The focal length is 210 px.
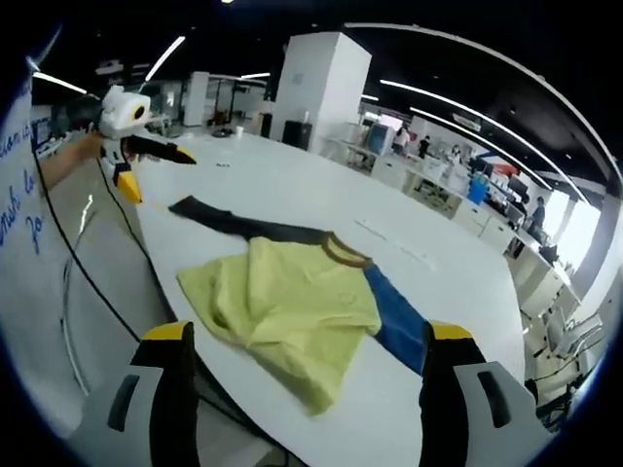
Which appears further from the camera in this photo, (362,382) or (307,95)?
(307,95)

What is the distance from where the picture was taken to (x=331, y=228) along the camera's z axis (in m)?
0.59

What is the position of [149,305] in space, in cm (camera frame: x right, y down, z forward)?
(-27.3, 12.4, 26.4)

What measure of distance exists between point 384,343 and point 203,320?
0.30 m

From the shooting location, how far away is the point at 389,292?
41.2cm

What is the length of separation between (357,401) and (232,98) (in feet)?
24.47

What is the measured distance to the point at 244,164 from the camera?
0.93m

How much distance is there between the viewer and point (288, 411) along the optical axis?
7.56 inches

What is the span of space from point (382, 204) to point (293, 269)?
0.58 meters

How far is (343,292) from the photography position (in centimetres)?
38.9

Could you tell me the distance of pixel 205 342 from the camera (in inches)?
9.77

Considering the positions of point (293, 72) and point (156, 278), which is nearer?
point (156, 278)

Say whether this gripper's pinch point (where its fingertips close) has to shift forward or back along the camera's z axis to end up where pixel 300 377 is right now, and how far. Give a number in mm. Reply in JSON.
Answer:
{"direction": "forward", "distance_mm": 87}

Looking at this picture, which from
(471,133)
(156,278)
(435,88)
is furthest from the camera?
(471,133)

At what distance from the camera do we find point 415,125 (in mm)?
5240

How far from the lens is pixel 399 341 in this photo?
0.30 metres

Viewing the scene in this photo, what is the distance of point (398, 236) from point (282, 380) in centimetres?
56.1

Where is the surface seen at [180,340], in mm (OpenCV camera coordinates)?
(-58, 48, 72)

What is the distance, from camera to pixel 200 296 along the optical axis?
30.8 centimetres

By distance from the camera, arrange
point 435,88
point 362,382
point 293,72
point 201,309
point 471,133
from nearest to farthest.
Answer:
point 362,382, point 201,309, point 293,72, point 435,88, point 471,133

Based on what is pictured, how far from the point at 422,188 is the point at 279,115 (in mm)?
3538

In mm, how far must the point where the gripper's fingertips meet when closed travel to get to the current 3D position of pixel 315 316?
203

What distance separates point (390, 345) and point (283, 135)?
3041mm

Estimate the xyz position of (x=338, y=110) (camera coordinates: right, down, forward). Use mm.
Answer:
(483, -1933, 2766)

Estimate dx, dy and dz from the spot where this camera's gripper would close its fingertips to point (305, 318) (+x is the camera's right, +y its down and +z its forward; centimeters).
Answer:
(-1.4, 7.7, 17.9)

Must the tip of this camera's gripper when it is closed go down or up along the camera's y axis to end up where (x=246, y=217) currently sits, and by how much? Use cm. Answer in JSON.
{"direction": "up", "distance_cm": 10.3}

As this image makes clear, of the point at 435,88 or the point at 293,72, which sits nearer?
the point at 293,72
